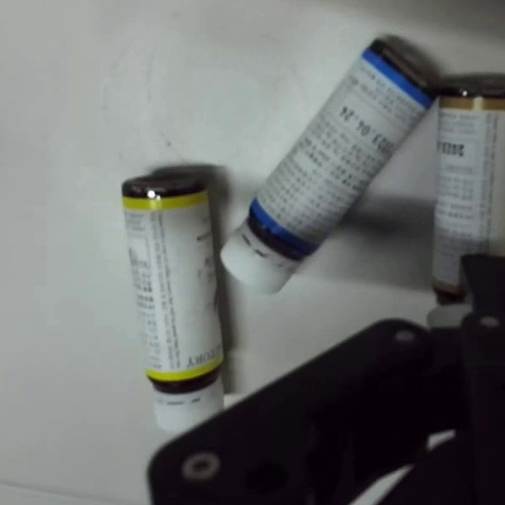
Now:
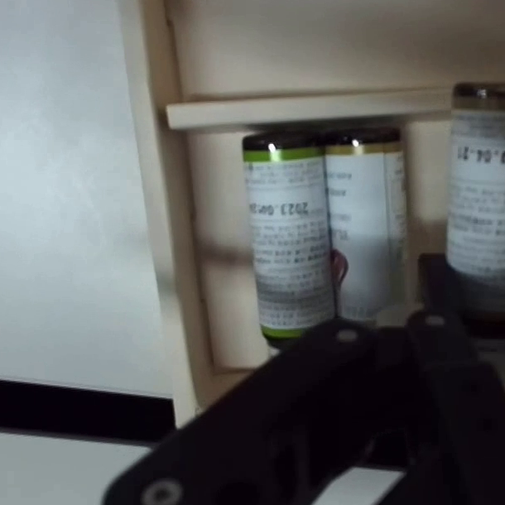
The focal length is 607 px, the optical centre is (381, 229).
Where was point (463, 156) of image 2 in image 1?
moved
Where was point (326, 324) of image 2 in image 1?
on the gripper
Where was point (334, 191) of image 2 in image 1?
moved
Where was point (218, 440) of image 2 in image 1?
on the gripper
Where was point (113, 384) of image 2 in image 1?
out of view
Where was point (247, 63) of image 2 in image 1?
out of view
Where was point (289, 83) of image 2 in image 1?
out of view
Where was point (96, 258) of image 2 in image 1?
out of view
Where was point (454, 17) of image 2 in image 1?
out of view
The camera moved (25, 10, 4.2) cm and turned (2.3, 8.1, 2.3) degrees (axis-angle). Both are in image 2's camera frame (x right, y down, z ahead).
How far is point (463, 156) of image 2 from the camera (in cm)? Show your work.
Same point in image 1: it moved, so can't triangulate
Depth ≈ 15.2 cm
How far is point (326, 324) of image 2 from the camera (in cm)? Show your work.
Same point in image 1: it moves with the camera, so can't triangulate
Depth ≈ 12.1 cm
